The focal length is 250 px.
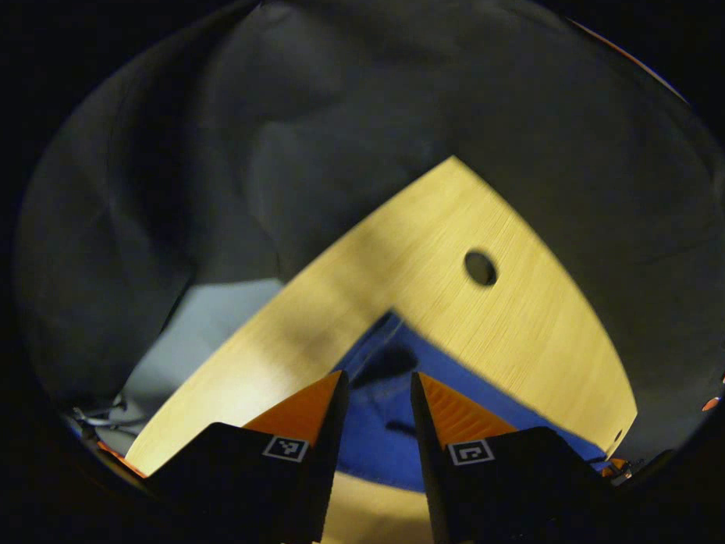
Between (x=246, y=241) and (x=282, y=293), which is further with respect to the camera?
(x=246, y=241)

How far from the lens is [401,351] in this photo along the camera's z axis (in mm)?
247

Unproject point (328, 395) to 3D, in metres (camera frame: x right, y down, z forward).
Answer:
(-0.019, 0.071, 0.112)

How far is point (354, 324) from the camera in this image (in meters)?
0.254

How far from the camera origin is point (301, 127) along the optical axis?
40.2cm

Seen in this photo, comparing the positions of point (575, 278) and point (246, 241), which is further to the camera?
point (246, 241)

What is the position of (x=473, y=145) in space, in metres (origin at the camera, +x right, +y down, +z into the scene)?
(0.163, -0.220, 0.306)

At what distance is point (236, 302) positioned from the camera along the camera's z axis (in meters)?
0.914

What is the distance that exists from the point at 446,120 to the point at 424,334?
1.138 feet

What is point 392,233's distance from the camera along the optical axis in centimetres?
30.7

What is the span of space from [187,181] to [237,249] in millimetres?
344

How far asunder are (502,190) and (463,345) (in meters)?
0.280

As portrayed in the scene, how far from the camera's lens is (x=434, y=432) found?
0.077m

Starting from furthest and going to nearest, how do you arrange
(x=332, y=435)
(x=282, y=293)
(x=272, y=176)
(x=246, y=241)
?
(x=246, y=241) > (x=272, y=176) > (x=282, y=293) > (x=332, y=435)

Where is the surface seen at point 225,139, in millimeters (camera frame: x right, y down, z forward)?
(-294, -315, 398)

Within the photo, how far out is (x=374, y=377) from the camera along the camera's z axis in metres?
0.232

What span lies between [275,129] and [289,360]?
1.538 ft

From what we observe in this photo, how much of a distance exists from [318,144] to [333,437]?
522 mm

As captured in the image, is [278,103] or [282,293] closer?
[282,293]

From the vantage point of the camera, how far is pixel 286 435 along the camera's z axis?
7.1cm

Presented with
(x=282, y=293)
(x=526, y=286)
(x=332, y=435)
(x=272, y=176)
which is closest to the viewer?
(x=332, y=435)

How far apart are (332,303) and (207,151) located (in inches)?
18.78

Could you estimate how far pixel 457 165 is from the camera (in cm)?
39.9
